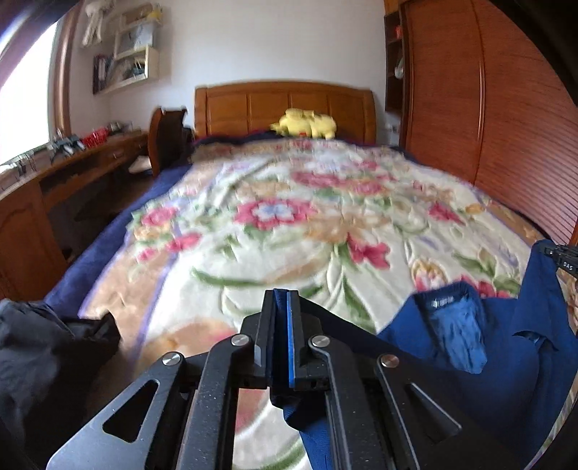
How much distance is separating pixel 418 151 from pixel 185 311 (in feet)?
5.326

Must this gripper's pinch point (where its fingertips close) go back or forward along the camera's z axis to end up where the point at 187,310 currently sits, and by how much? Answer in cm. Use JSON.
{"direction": "forward", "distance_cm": 15.2}

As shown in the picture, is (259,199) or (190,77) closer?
(259,199)

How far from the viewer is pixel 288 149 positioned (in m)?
1.251

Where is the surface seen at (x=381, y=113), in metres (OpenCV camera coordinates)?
(0.869, -1.137, 1.598)

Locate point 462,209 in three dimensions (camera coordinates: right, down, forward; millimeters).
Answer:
(619, -114, 582)

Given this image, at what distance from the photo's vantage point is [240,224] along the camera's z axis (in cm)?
49.3

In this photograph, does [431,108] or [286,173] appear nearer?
[286,173]

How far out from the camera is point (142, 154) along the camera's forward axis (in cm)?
132.0

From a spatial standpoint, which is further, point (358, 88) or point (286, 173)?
point (358, 88)

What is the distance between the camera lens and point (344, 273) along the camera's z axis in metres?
0.352

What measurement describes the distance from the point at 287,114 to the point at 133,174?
108.7cm

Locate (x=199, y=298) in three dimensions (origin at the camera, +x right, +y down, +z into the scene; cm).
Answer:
(-12.2, 8.1, 30.2)

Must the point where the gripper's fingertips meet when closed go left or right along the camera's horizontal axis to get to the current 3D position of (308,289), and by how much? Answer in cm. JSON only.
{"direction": "right", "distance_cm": 3.8}

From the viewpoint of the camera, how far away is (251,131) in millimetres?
1490

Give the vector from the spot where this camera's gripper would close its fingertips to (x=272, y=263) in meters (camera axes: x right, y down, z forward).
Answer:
(-0.017, 0.000, 0.243)

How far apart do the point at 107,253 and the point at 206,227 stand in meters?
0.246

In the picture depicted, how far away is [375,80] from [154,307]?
213.7 centimetres

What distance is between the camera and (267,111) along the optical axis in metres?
1.453

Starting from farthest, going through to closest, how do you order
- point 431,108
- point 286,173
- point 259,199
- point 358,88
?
1. point 358,88
2. point 431,108
3. point 286,173
4. point 259,199

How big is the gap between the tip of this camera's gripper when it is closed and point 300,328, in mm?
48

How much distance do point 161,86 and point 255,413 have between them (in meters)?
2.053

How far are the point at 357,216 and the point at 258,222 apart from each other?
243 mm

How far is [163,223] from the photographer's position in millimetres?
505

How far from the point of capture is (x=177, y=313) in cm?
27.5

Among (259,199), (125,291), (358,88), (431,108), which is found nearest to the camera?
(125,291)

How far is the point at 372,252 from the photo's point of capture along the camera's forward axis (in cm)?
40.1
